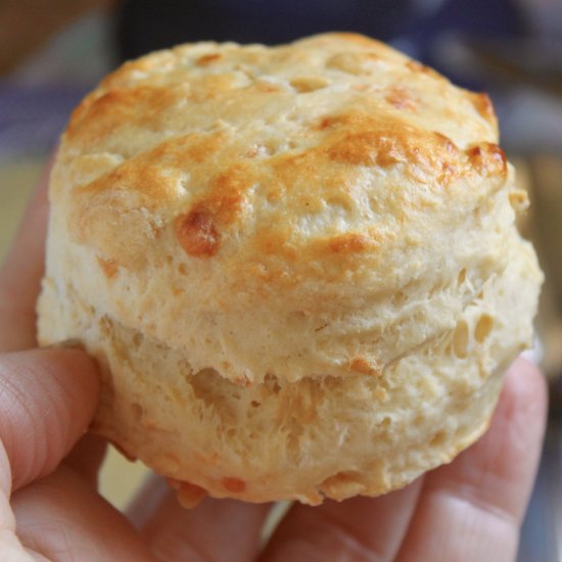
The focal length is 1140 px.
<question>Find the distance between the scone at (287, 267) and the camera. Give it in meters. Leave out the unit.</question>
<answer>0.140</answer>
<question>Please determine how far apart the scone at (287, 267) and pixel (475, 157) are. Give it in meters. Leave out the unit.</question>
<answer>0.030</answer>
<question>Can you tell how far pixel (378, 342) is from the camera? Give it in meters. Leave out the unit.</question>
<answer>0.145</answer>
